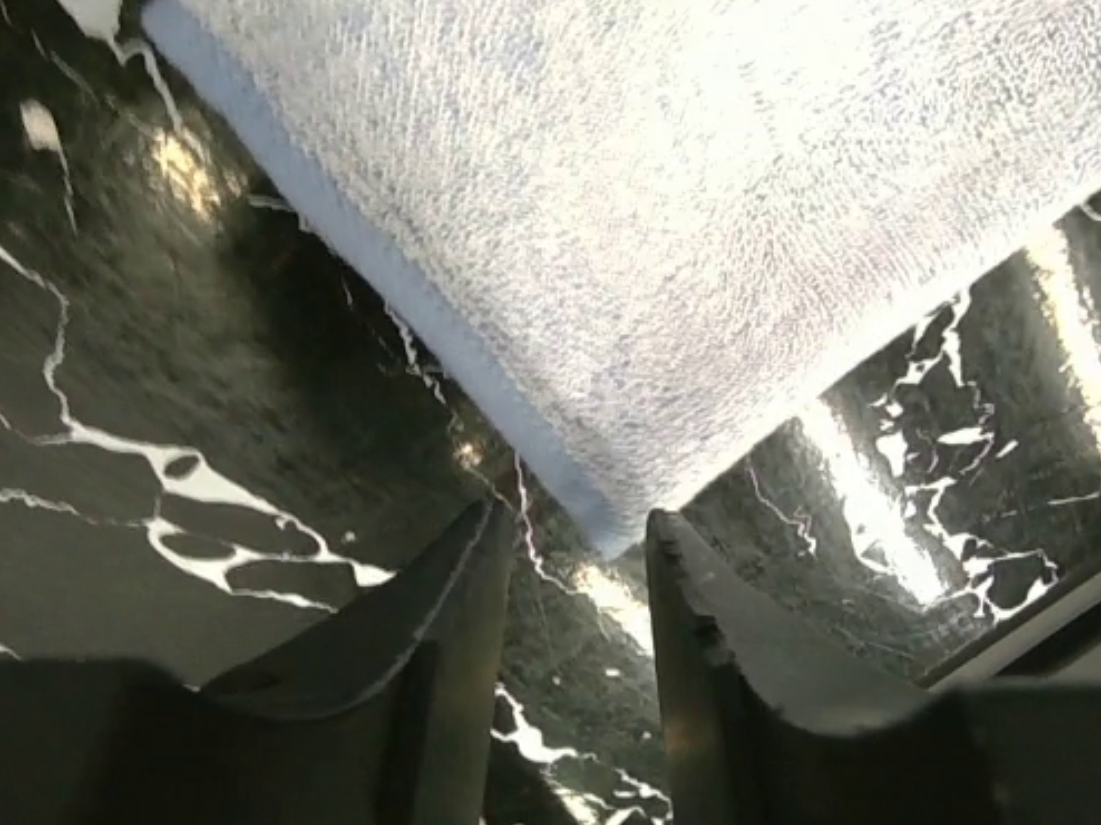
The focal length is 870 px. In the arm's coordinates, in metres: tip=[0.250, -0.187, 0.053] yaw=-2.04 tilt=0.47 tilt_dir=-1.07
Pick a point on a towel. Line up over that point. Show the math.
Towel: pixel (651, 139)
Where the gripper would land: (552, 479)
Offset right in the image: about 0.018 m
Offset up in the image: about 0.060 m
Image right, in the arm's axes = (cos(yaw), sin(yaw)) = (cos(-2.04), sin(-2.04)) = (-0.452, -0.892)
Image up, in the arm's axes = (-sin(yaw), cos(yaw)) = (0.892, -0.452)
Move = offset right * image right + offset up * image up = 0.018 * (-0.452, -0.892) + 0.060 * (0.892, -0.452) = (0.045, -0.043) m
Target = tip + move = (0.250, -0.187) + (0.045, -0.043) = (0.295, -0.230) m
Length of the move = sqrt(0.045^2 + (-0.043)^2) = 0.062 m
Lined up before moving (within 0.02 m)? 0.062 >= 0.02, so no
